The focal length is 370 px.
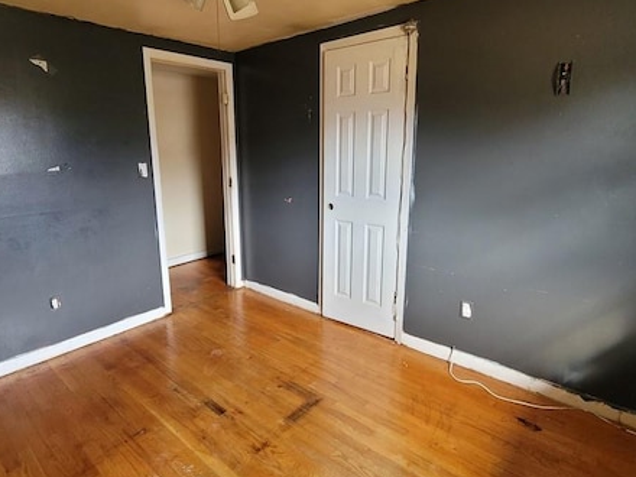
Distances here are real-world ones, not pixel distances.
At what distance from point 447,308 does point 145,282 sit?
228cm

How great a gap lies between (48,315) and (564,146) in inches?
128

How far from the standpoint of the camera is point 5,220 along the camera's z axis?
2.10m

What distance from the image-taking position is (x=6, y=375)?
7.22 feet

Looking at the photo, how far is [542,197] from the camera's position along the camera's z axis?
2.07 meters

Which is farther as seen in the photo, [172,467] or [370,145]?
[370,145]

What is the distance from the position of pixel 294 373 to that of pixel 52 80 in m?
2.45

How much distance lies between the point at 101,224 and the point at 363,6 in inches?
92.5

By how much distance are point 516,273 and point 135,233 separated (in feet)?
8.64

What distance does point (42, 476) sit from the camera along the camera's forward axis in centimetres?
155

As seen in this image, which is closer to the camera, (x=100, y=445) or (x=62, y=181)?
(x=100, y=445)

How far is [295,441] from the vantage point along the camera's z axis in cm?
182

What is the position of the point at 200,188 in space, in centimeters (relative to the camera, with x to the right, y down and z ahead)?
(-156, -66, 464)

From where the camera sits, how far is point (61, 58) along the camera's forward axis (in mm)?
2199

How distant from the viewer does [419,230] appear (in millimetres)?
2521

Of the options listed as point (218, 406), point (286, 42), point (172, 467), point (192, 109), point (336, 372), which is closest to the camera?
point (172, 467)

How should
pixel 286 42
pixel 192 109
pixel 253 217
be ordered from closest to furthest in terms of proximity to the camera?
pixel 286 42
pixel 253 217
pixel 192 109

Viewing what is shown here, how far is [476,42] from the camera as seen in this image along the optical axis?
2.13 metres

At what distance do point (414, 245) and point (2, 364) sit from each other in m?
2.77

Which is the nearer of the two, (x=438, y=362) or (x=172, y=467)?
(x=172, y=467)

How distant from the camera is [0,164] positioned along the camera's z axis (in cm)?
204

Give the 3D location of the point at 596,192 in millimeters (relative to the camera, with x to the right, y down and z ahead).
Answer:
(1340, -232, 1934)

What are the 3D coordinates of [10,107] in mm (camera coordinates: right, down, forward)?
(-1883, -803, 2029)
